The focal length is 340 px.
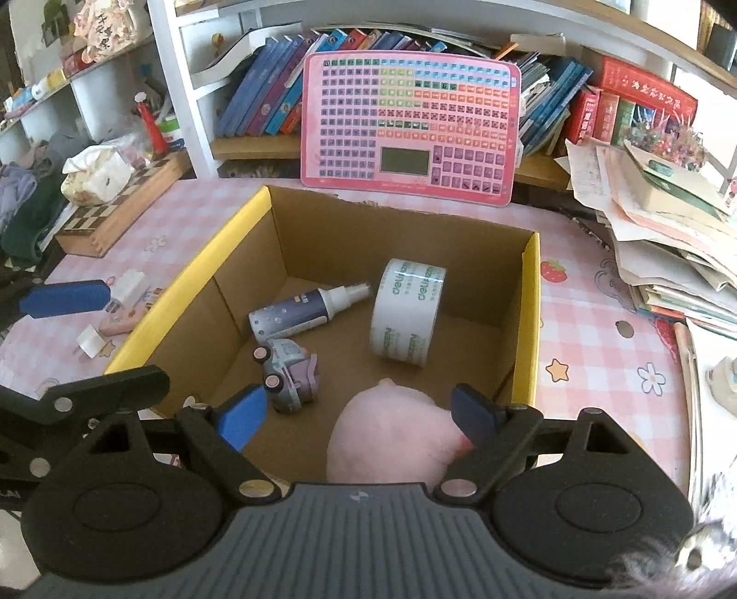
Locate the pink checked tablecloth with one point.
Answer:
[599,323]

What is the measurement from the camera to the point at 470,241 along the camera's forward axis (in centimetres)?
26.0

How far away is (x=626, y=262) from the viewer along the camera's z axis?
11.88 inches

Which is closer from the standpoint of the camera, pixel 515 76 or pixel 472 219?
pixel 472 219

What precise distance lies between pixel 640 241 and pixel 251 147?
62.5 centimetres

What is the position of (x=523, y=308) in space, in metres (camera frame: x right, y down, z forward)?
(0.109, 0.001, 0.208)

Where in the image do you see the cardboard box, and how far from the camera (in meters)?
[532,295], 0.197 meters

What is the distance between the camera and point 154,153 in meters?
0.564

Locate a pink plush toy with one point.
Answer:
(392, 443)

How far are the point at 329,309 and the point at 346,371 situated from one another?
0.058 meters

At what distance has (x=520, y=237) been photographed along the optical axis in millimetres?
240

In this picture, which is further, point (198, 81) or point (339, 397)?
point (198, 81)

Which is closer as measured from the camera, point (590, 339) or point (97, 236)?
point (590, 339)

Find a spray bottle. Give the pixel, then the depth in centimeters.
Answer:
(304, 311), 30.7 centimeters

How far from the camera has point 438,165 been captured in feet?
1.481

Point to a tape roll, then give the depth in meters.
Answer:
(406, 314), 0.244 meters

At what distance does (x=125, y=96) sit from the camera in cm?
66.5

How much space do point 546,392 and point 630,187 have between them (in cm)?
30.0

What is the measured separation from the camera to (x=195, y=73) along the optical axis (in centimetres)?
44.5

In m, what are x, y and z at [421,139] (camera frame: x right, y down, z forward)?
(0.091, -0.237, 0.441)

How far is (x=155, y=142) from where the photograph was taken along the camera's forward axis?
55.3 cm

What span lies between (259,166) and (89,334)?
42.1 cm

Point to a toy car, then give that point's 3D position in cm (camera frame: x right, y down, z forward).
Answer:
[288, 373], at (-5.3, 5.2, 25.8)
